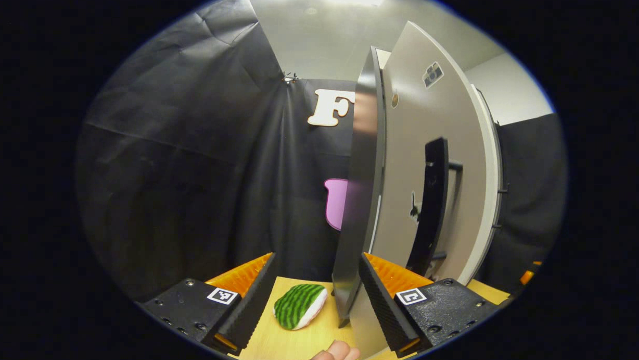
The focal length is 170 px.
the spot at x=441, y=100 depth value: 139 millimeters.
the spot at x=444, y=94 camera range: 127 millimeters.
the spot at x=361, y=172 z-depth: 440 millimeters.
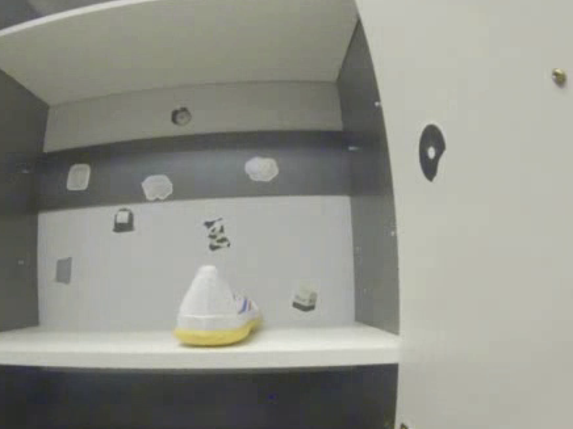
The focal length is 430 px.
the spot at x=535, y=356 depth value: 147 millimeters.
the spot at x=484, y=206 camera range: 203 millimeters.
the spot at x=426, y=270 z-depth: 276 millimeters.
